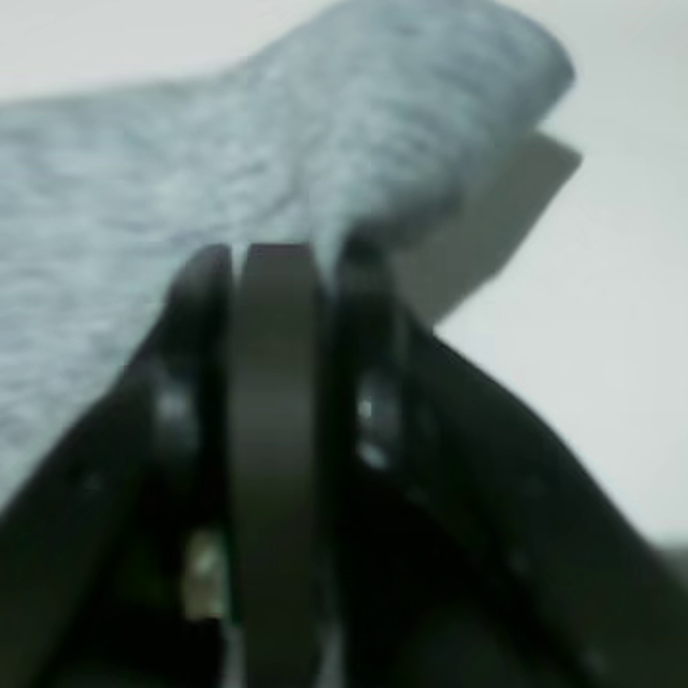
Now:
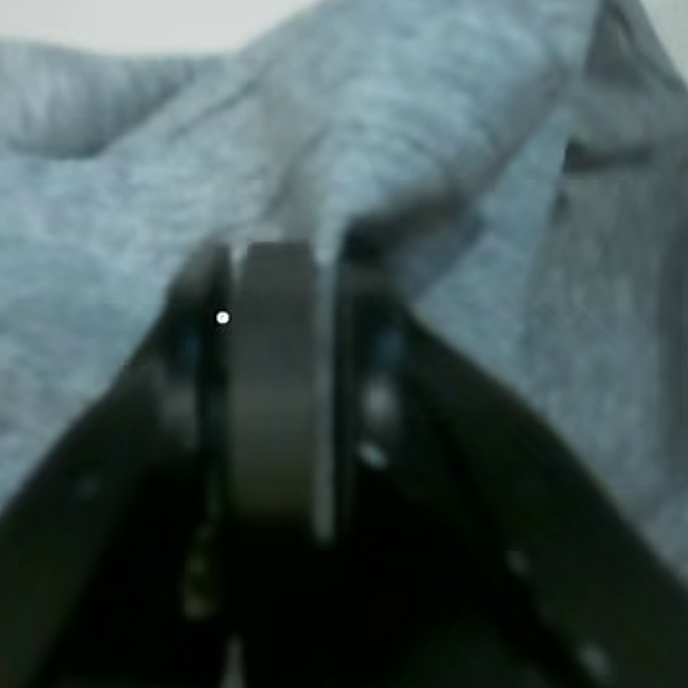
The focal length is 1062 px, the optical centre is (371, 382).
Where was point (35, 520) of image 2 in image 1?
on the gripper
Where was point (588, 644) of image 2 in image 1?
on the gripper
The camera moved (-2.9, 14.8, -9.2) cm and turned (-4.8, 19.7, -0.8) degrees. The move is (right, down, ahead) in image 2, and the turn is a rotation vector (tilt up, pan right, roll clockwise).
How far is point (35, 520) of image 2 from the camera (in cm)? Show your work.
Same point in image 1: it moves with the camera, so can't triangulate
Estimated depth ~ 7.9 cm
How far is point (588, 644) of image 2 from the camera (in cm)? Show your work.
Same point in image 1: it moves with the camera, so can't triangulate
Estimated depth ~ 6.5 cm
